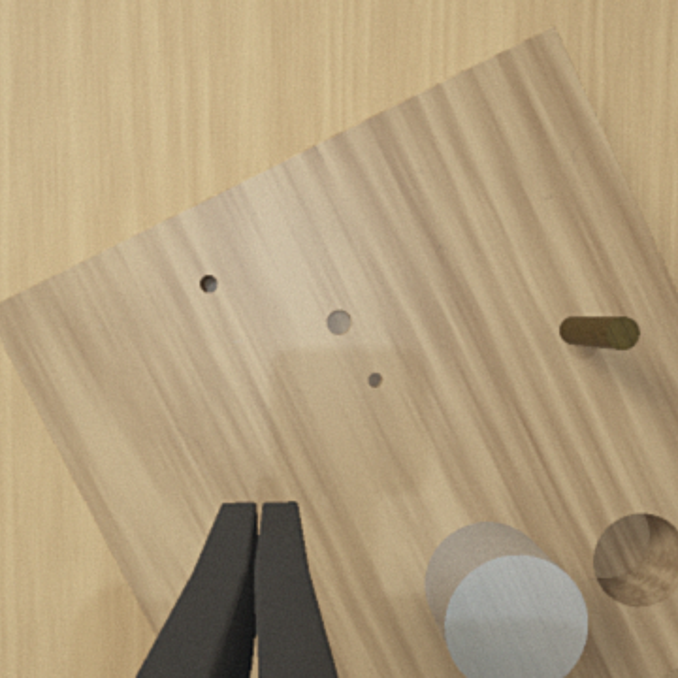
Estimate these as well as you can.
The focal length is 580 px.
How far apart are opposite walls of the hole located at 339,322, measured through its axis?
Approximately 0.7 centimetres
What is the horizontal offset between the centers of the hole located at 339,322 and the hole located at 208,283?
Approximately 4.0 centimetres
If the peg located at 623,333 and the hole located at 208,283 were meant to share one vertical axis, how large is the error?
Approximately 10.8 centimetres
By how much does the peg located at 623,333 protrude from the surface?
Approximately 2.6 centimetres
